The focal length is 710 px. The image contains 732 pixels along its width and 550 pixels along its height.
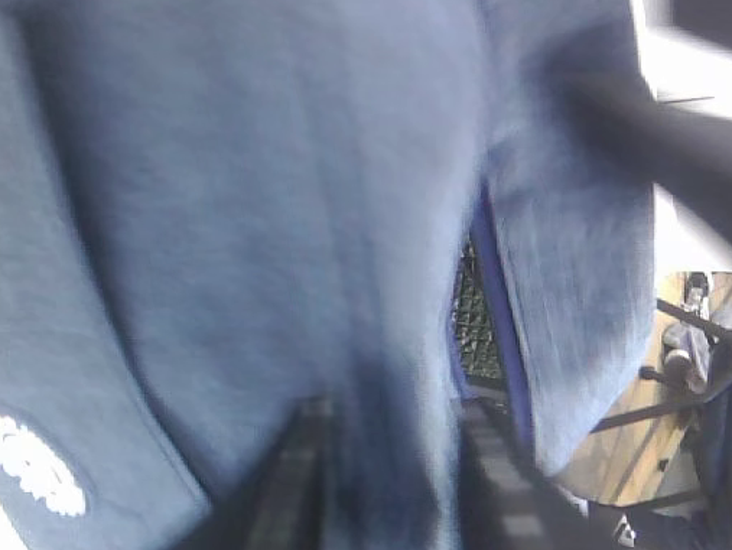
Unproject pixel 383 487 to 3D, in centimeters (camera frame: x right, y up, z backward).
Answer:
(0.2, -3.0, -10.2)

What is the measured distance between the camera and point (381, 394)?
109mm

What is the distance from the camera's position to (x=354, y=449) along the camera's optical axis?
101mm

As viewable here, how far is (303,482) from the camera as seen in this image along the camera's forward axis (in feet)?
0.283

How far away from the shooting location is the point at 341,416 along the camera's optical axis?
0.109 m

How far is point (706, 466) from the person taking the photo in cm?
193.4

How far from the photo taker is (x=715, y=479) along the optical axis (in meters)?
1.892

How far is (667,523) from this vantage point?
1983 mm

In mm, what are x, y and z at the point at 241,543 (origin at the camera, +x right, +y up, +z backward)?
(-13, -28, -75)

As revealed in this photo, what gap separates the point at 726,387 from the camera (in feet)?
6.280

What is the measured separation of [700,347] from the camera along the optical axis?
202.9 centimetres
